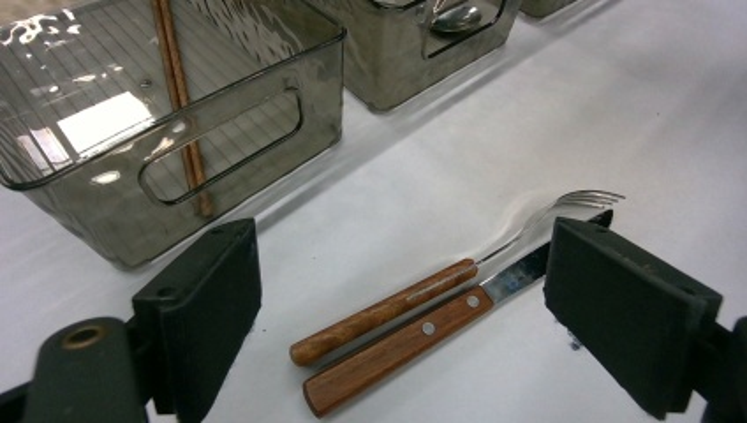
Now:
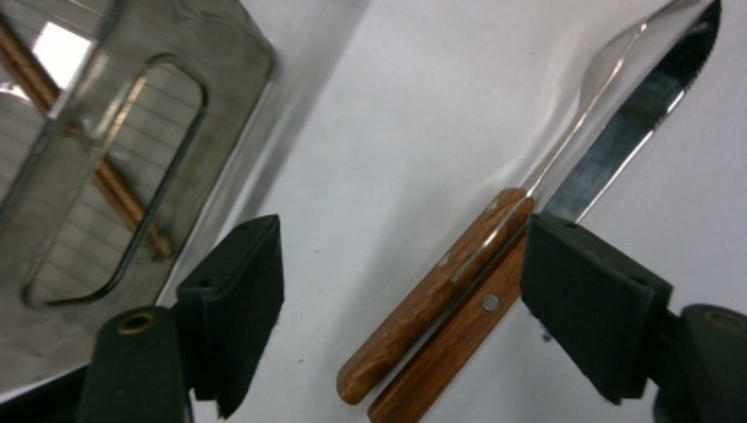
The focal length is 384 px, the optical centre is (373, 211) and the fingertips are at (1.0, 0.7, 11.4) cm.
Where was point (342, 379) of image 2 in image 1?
[298, 342]
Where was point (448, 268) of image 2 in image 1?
[408, 290]
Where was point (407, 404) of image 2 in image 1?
[342, 381]
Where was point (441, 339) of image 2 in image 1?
[384, 341]
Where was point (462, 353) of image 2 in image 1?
[396, 357]
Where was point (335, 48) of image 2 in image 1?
[379, 148]
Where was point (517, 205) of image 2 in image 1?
[468, 269]
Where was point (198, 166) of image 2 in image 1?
[257, 173]
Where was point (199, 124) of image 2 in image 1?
[270, 150]
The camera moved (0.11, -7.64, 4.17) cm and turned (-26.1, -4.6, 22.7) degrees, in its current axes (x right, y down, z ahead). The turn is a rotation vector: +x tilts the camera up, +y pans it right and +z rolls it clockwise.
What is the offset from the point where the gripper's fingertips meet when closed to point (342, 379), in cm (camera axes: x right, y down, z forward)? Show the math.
Same point in image 1: (298, 342)
Lens distortion: small
Without the rotation = (298, 342) rotated by (26.1, 4.6, -22.7) degrees = (352, 178)
Parallax in y = 178 - 379 = -201 px
Pixels from centre = 178 - 211 = -33 px
Depth = (focal length * move down - pixels from centre * move ahead) / parallax = (384 * (-7.64) - (-33) * 4.17) / (-201) = (-2933.76 - (-137.61)) / (-201) = -2796.15 / (-201) = 13.9 cm
Right of the camera = (x - centre x) * depth / focal length = (342 - 373) * 13.9 / 384 = -1.1 cm
Down from the camera = (y - centre y) * depth / focal length = (379 - 211) * 13.9 / 384 = 6.1 cm
From the fingertips = (right, down, depth) - fingertips = (-1.1, 6.1, 13.9) - (1.0, 0.7, 11.4) = (-2.1, 5.4, 2.5) cm
Would closing now pinch that exact spot? no
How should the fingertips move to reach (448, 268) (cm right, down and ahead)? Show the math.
Same point in image 1: (408, 290)
Lens distortion: small
Without the rotation = (408, 290) rotated by (26.1, 4.6, -22.7) degrees = (433, 89)
Parallax in y = 89 - 268 = -179 px
Pixels from centre = 89 - 211 = -122 px
Depth = (focal length * move down - pixels from centre * move ahead) / parallax = (384 * (-7.64) - (-122) * 4.17) / (-179) = (-2933.76 - (-508.74)) / (-179) = -2425.02 / (-179) = 13.5 cm
Right of the camera = (x - centre x) * depth / focal length = (448 - 373) * 13.5 / 384 = 2.6 cm
Down from the camera = (y - centre y) * depth / focal length = (268 - 211) * 13.5 / 384 = 2.0 cm
From the fingertips = (right, down, depth) - fingertips = (2.6, 2.0, 13.5) - (1.0, 0.7, 11.4) = (1.6, 1.3, 2.1) cm
Would closing now pinch that exact spot? no
